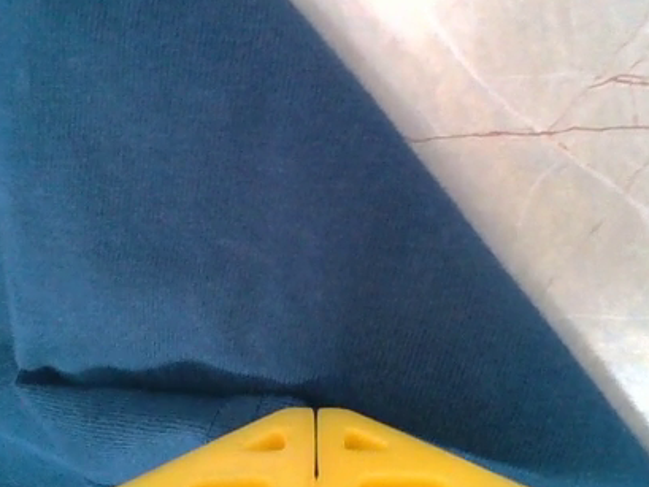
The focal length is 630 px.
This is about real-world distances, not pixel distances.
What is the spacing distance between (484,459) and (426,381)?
0.01 meters

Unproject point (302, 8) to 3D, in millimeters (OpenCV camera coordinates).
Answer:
(-3, -36, 92)

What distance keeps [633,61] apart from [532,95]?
0.01m

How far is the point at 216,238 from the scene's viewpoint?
9.9 cm

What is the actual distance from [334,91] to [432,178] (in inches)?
0.76

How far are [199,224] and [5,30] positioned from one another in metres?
0.04

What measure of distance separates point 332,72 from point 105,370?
6.8cm

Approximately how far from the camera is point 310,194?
0.310ft

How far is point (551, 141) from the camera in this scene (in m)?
0.09

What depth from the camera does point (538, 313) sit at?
9.4cm

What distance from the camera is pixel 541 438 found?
0.10m

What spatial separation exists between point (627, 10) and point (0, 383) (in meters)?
0.13

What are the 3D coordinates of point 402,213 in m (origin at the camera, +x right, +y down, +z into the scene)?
(0.011, -0.005, 0.093)

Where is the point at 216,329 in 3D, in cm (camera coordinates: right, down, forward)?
(-1.8, 1.4, 10.4)

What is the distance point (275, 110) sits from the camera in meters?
0.09

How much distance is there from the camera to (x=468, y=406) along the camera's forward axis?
0.10 metres

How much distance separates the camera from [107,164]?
98 mm

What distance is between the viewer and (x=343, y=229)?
9.5 cm
